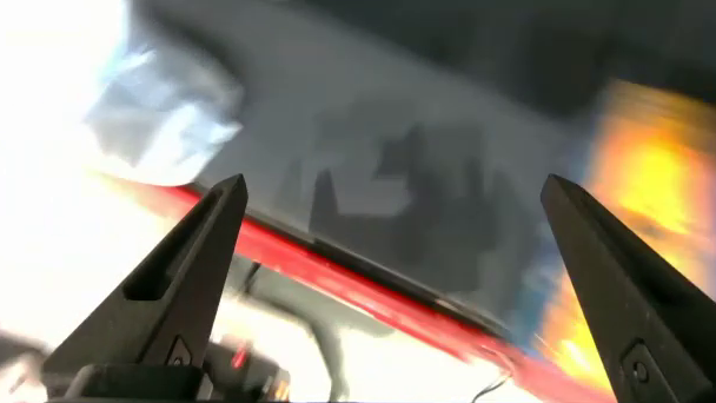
Measure the straight-line distance from the box located at x=647, y=191 to the point at x=189, y=105. [inches] Round it. Say it as you would aloud.
=> Nine inches
Between the point at x=263, y=25 and the point at x=112, y=79, how far is it in inches? Round it. Say it as you would aloud.
=> Five inches
So how far away from us is the point at x=189, y=105 in this picture in inches? Round it. Say it as you would aloud.
=> Eight inches
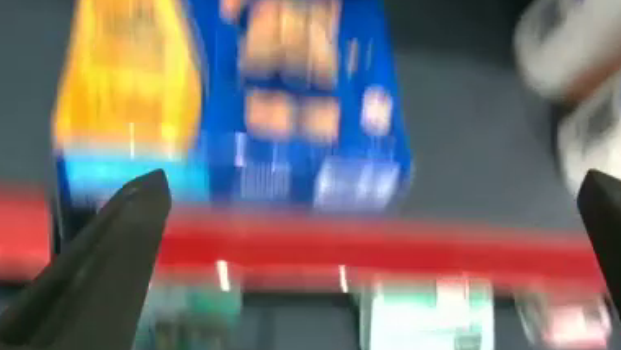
Measure the straight-line distance from the point at x=227, y=131 to the point at x=613, y=90. [inches] Round it. Say it as you would aloud.
=> Nine inches
Between the point at x=49, y=115 and the point at x=574, y=66, how far is it in inches? Round it. Say it as you would aloud.
=> Thirteen inches
So how far away from us is the point at x=610, y=41 in this picture in inches? Round it. Say it as you would aloud.
=> Thirteen inches
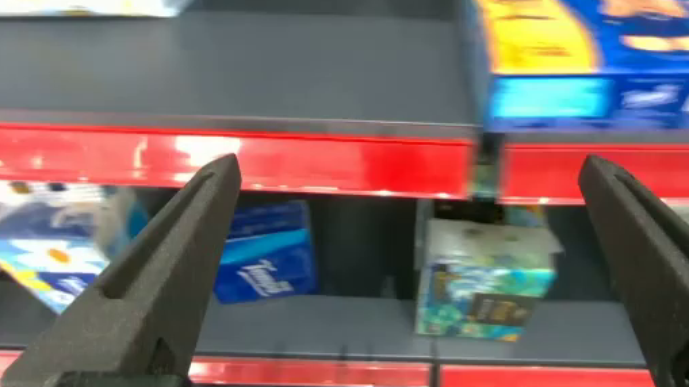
Measure the straight-line distance from the green patterned box located at x=486, y=279 to the blue pack located at x=264, y=260. [inches] Round it. Say it as you would aloud.
=> Eleven inches
Between the point at x=382, y=179 and the point at x=264, y=271, how far is it in inches? Round it. Say it as you would aloud.
=> Fourteen inches
So how far away from us is the blue pack located at x=264, y=260 in this picture in inches? Round it. Say it as you would aloud.
=> Twenty-two inches
